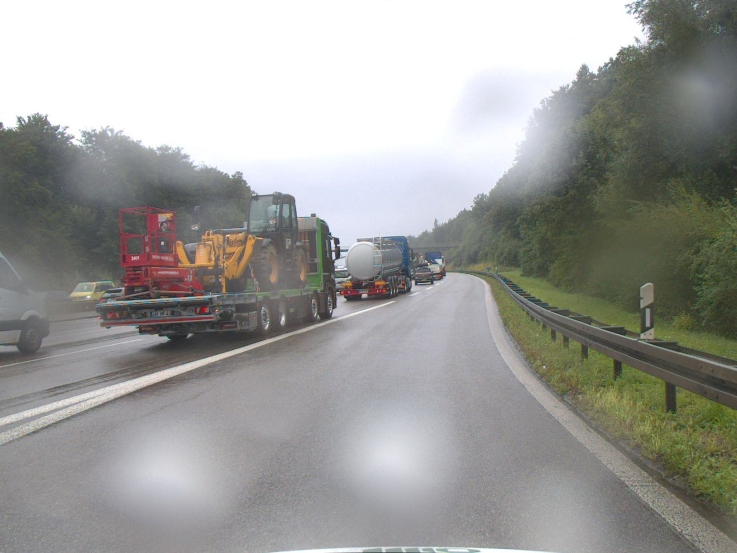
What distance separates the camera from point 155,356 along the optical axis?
17.6 metres

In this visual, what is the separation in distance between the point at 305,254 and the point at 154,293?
717 cm

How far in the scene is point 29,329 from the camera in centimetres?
1649

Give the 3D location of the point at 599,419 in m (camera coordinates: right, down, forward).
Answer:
(2.36, 1.39, 7.57)

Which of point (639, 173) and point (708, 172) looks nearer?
point (708, 172)

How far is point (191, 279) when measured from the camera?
55.0 ft

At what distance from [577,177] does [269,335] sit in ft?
99.6

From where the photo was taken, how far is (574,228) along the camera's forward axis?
5028 centimetres

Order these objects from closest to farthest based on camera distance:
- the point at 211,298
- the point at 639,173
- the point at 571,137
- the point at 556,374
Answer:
the point at 556,374 → the point at 211,298 → the point at 639,173 → the point at 571,137

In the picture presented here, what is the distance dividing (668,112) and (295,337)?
66.5ft

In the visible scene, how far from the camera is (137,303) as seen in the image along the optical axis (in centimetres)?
1503

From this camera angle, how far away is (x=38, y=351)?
15928 millimetres

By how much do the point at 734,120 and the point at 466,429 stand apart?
89.8 ft

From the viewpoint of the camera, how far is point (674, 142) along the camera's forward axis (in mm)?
29810

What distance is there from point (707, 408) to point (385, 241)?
110 ft

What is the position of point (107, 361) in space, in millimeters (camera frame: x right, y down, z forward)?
(-5341, 1662, 15337)

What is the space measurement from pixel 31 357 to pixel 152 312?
240 cm

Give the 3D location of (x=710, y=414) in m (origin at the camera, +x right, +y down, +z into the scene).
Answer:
(3.46, 1.34, 7.48)

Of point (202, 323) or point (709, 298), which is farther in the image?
point (709, 298)

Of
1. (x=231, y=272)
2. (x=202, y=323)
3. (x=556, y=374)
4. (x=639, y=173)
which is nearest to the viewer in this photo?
(x=556, y=374)

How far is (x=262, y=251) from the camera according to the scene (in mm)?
18584

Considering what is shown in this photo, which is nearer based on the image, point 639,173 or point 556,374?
point 556,374

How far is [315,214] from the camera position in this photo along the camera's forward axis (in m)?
23.6
